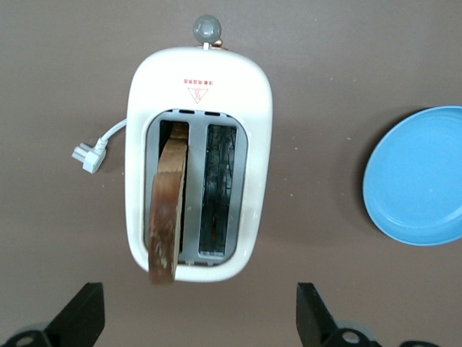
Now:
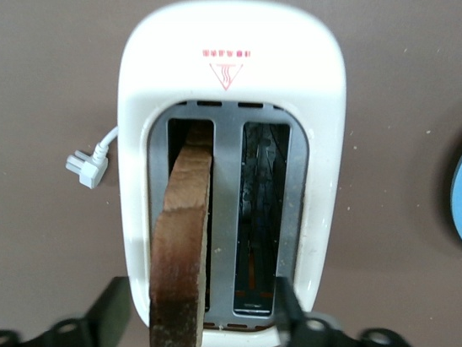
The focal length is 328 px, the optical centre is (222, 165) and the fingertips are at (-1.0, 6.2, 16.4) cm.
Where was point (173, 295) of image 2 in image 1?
[163, 216]
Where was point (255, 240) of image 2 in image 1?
[217, 213]
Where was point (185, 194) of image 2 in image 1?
[170, 164]
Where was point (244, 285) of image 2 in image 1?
[207, 240]
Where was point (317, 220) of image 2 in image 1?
[254, 192]
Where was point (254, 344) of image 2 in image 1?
[212, 276]
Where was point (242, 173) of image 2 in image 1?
[206, 158]
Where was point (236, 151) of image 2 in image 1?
[203, 142]
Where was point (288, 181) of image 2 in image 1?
[235, 164]
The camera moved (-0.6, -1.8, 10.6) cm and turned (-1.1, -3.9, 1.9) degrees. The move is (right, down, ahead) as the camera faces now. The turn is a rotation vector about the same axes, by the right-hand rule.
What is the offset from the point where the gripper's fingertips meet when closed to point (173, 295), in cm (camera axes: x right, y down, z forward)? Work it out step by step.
Match in image 1: (163, 216)
Lens distortion: small
Corrected for the turn = (163, 216) rotated by (1.1, 3.9, -1.9) degrees = (188, 211)
Parallax in y = 211 − 295 = -84 px
Pixels from centre = 211 − 165 = 46 px
Depth = (focal length × move down − pixels from centre × move ahead) / parallax = (328 × (-1.8) − 46 × 10.6) / (-84) = (-590.4 − 487.6) / (-84) = -1078 / (-84) = 12.8 cm
Right of the camera = (x − centre x) × depth / focal length = (173 − 222) × 12.8 / 328 = -1.9 cm
Down from the camera = (y − centre y) × depth / focal length = (295 − 165) × 12.8 / 328 = 5.1 cm
From the fingertips = (right, down, depth) − fingertips = (-1.9, 5.1, 12.8) − (-1.0, 6.2, 16.4) = (-0.9, -1.1, -3.6) cm
Would closing now pinch that exact spot? maybe
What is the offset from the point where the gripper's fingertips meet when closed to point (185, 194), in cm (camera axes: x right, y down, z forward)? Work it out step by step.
Match in image 1: (170, 164)
Lens distortion: small
Corrected for the turn = (170, 164) rotated by (1.1, 3.9, -1.9) degrees = (193, 159)
Parallax in y = 159 − 194 = -35 px
Pixels from centre = 159 − 165 = -6 px
Depth = (focal length × move down − pixels from centre × move ahead) / parallax = (328 × (-1.8) − (-6) × 10.6) / (-35) = (-590.4 − (-63.6)) / (-35) = -526.8 / (-35) = 15.1 cm
Right of the camera = (x − centre x) × depth / focal length = (185 − 222) × 15.1 / 328 = -1.7 cm
Down from the camera = (y − centre y) × depth / focal length = (194 − 165) × 15.1 / 328 = 1.3 cm
From the fingertips = (right, down, depth) − fingertips = (-1.7, 1.3, 15.1) − (-1.0, 6.2, 16.4) = (-0.7, -4.9, -1.3) cm
Would closing now pinch that exact spot? no
